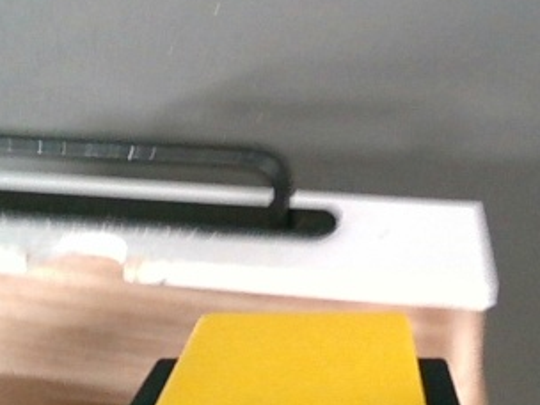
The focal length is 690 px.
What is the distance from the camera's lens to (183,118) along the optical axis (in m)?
0.438

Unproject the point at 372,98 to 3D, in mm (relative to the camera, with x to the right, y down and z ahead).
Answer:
(62, -63, 411)

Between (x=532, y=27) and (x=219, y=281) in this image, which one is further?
(x=532, y=27)

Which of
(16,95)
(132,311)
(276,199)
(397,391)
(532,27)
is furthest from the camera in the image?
(16,95)

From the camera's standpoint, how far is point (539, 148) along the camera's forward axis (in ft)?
1.328

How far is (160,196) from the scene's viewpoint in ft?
1.032

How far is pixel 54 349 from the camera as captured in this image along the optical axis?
368 millimetres

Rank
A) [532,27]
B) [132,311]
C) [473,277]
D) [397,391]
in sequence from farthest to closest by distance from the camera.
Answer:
[532,27]
[132,311]
[473,277]
[397,391]

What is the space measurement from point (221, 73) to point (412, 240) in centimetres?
19.0

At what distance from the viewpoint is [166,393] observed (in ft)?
0.424

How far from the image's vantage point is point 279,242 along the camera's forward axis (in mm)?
283

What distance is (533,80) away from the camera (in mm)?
390

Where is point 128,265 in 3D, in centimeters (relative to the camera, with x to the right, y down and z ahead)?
(-5.3, 2.4, 26.8)

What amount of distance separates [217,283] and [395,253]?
0.071 meters

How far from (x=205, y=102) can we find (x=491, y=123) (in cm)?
17.6

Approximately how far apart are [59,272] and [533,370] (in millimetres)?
318

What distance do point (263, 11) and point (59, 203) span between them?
0.170 m

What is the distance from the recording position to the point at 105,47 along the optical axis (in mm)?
427

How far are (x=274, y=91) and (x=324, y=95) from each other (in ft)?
0.101

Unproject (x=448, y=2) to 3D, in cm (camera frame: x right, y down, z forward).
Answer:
(10.2, -11.5, 38.1)

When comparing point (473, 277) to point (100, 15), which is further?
point (100, 15)

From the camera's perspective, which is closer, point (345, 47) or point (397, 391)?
point (397, 391)

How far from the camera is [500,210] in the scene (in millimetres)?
425
